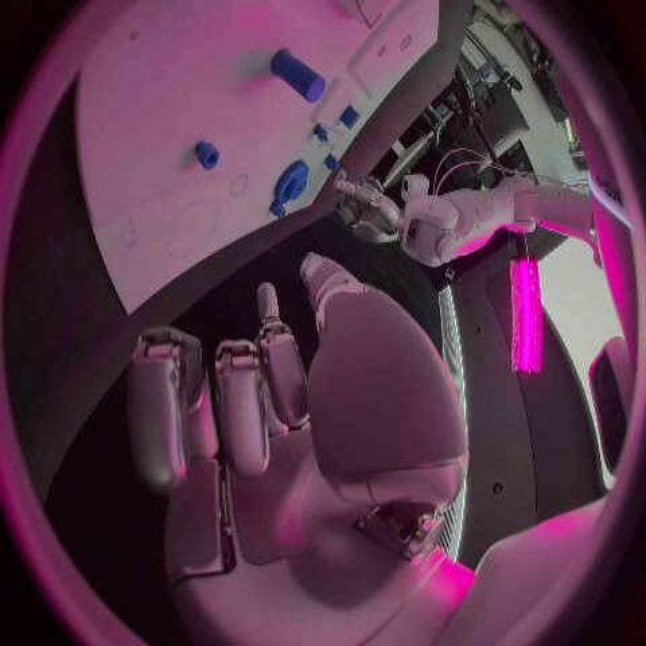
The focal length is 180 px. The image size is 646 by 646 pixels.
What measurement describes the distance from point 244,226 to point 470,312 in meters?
2.281

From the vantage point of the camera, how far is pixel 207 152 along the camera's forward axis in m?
0.083

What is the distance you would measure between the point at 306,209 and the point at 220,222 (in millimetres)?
287

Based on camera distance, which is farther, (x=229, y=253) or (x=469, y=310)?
(x=469, y=310)

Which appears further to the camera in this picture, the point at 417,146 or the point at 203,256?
the point at 417,146

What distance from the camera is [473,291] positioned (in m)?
1.724

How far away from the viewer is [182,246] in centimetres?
15.4

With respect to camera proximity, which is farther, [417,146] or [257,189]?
[417,146]

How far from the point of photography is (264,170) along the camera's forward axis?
0.590ft

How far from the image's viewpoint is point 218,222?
0.183m

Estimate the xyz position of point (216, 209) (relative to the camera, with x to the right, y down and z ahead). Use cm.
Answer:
(-10.9, -9.7, 16.1)

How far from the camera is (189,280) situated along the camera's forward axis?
0.713 feet

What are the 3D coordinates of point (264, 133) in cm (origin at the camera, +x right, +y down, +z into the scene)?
(-5.1, -14.5, 13.3)

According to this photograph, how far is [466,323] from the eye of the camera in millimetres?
1601

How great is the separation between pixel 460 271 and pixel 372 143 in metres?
2.487

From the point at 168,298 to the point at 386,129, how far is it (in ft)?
1.829

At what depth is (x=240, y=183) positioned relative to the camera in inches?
6.43
